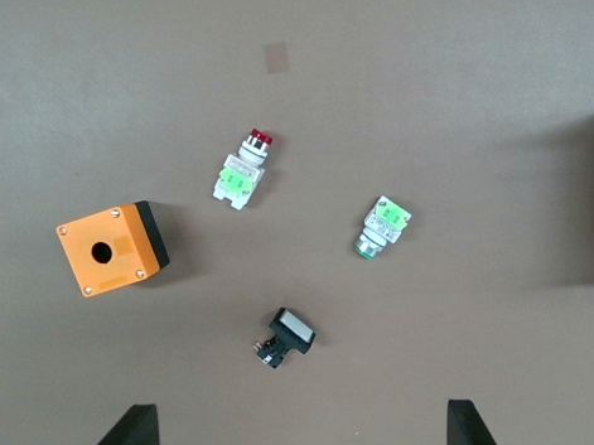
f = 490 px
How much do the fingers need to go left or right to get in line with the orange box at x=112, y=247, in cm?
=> 21.2 centimetres to the left.
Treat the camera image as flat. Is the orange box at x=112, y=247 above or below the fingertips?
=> Above.
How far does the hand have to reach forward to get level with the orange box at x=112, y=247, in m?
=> ~0.320 metres.
